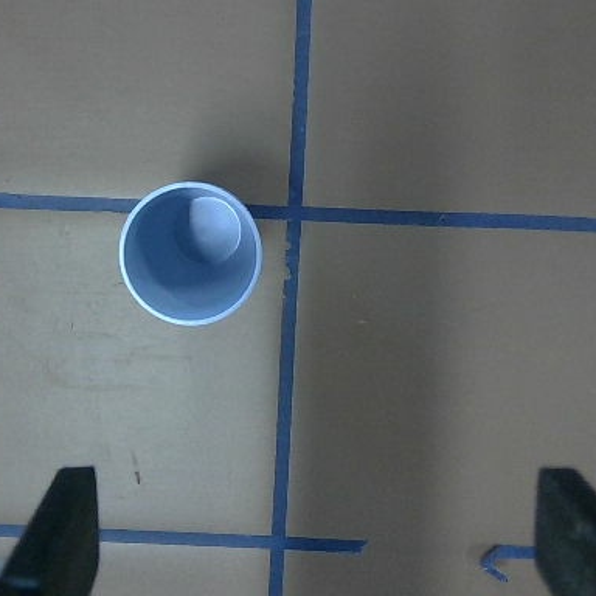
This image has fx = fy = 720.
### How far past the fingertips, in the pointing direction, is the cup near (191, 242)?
around 13.4 in

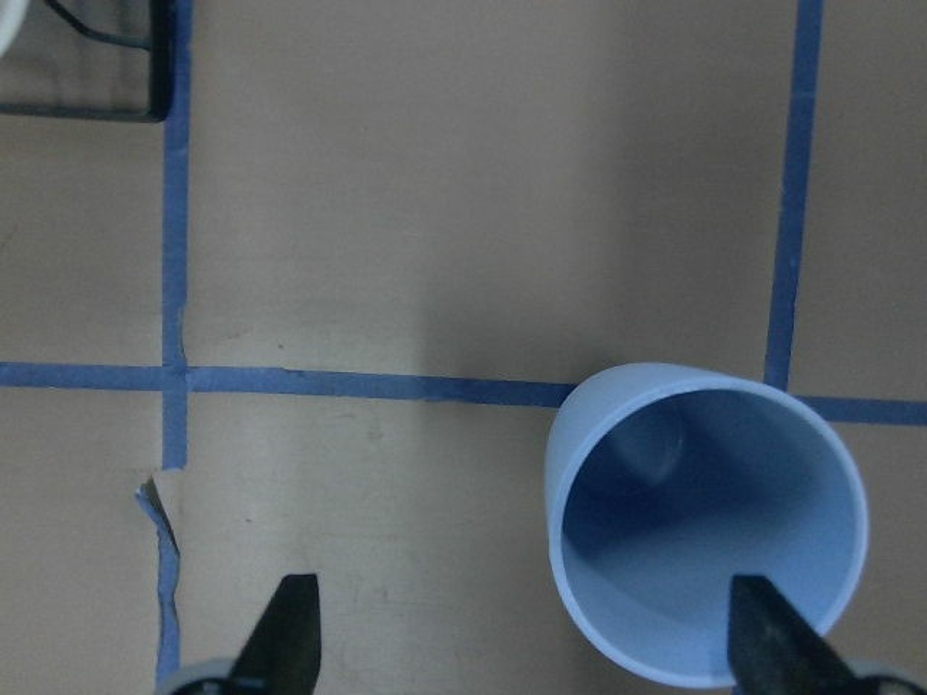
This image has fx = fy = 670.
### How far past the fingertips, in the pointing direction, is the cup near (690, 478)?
around 4.0 in

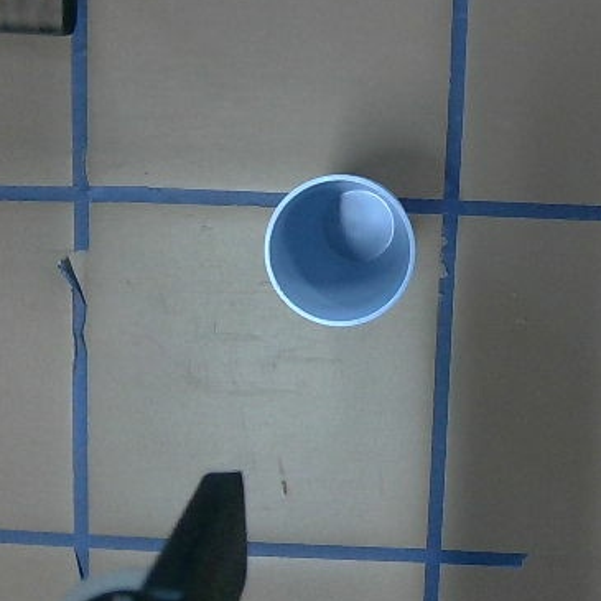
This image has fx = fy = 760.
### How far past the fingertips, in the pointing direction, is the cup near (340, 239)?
around 13.4 in

